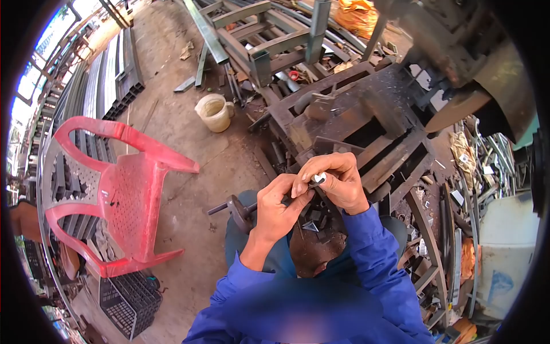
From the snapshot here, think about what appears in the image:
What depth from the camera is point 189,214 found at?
78.7 centimetres

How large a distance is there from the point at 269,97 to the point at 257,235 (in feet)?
1.79

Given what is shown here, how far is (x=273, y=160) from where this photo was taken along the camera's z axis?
808 mm

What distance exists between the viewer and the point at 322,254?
0.74 meters

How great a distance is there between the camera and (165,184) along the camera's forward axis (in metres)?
0.80

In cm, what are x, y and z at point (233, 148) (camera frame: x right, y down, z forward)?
(-21.4, -12.4, 84.2)

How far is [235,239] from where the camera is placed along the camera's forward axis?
41.7 cm

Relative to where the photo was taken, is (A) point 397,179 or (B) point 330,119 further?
(A) point 397,179

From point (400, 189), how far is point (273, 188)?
1.890 feet

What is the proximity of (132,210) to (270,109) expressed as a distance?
0.68 m

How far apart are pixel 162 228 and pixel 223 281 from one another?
68.3cm

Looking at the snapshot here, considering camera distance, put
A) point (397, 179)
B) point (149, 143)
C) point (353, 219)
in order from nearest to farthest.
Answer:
point (353, 219)
point (149, 143)
point (397, 179)

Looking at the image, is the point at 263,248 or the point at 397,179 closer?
the point at 263,248

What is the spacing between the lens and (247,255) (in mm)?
316

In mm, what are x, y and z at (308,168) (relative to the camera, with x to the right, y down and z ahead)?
(41, -6, 229)

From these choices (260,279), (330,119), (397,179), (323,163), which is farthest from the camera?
(397,179)

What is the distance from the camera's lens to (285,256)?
44.2cm

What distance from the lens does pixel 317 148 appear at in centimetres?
42.3

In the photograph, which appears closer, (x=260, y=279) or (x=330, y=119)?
(x=260, y=279)

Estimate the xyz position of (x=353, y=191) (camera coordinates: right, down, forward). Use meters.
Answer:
(0.107, 0.026, 0.228)

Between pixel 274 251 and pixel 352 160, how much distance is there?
1.045 ft

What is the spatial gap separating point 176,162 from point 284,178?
52.3 cm

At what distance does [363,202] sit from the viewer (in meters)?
0.26
